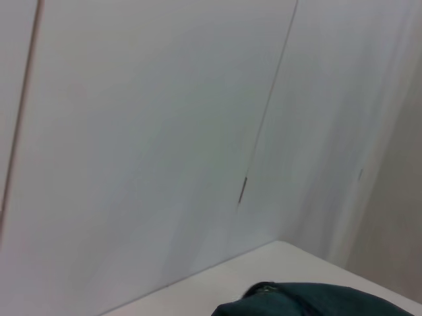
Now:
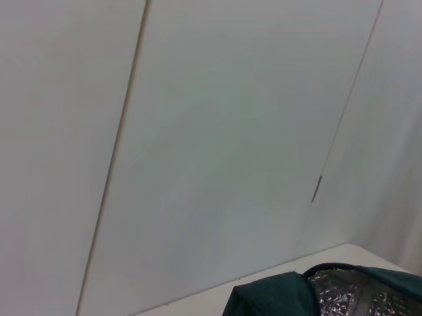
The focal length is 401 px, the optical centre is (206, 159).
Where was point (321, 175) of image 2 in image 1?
[246, 176]
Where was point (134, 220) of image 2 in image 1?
[42, 237]
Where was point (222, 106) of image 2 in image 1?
[136, 112]
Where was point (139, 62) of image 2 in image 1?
[34, 67]
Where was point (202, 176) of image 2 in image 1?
[118, 185]
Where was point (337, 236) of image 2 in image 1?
[266, 234]
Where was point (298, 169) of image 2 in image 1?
[222, 172]
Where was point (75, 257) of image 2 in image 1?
out of view
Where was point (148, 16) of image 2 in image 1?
[42, 18]
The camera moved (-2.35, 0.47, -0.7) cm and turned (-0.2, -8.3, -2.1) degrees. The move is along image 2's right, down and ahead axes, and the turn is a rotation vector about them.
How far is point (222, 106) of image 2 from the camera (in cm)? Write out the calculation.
Match in image 1: (136, 112)
Lens distortion: small
Corrected for the turn = (136, 112) rotated by (0.2, 8.3, 2.1) degrees = (197, 110)
Shift in x = 197 - 222 = -25 px
Pixels from centre = 197 - 206 = -9 px
Depth = (focal length * move right - pixels from centre * move ahead) / shift = (401 * (-2.35) - (-9) * (-0.7)) / (-25) = (-942.35 - 6.3) / (-25) = -948.65 / (-25) = 37.9 cm
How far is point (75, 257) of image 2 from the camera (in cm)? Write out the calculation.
Match in image 1: out of view, so can't triangulate
Depth by eye ≈ 31.9 cm
